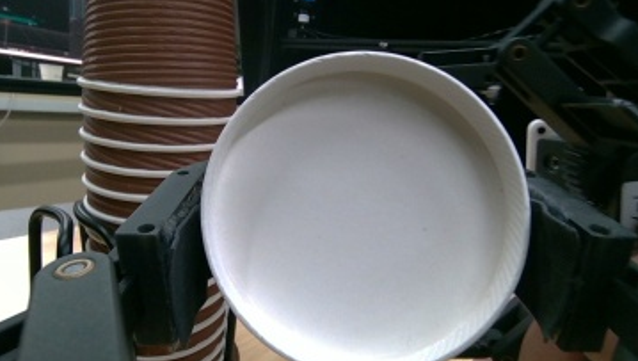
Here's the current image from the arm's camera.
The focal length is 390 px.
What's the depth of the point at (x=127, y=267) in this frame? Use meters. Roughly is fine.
Close to 0.07 meters.
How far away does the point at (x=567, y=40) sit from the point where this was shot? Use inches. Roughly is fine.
That's 5 inches.
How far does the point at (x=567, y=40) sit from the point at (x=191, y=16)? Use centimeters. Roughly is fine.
approx 16 centimeters
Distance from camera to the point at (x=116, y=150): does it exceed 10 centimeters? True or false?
True
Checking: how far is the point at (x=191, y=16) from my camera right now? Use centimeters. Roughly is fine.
It's about 19 centimeters away.
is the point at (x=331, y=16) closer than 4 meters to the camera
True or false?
True
